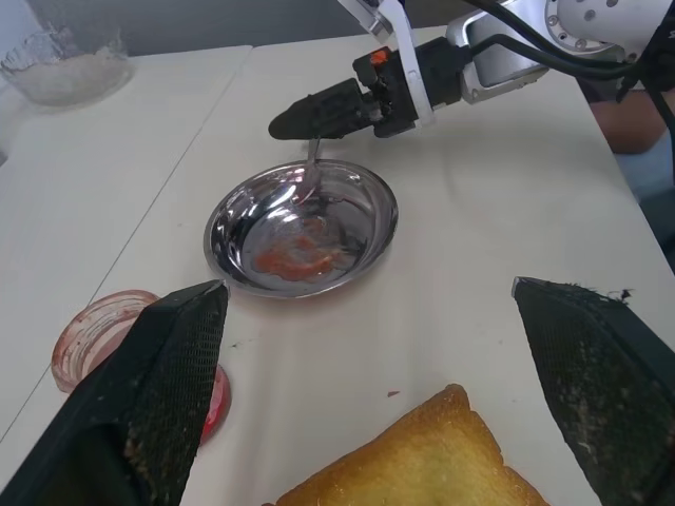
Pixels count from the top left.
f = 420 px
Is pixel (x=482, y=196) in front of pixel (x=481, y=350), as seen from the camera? no
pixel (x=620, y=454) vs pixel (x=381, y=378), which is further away pixel (x=381, y=378)
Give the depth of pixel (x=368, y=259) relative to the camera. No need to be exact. about 11 inches
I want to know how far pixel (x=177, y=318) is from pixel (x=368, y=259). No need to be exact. about 8 inches
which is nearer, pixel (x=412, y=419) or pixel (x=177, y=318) pixel (x=177, y=318)
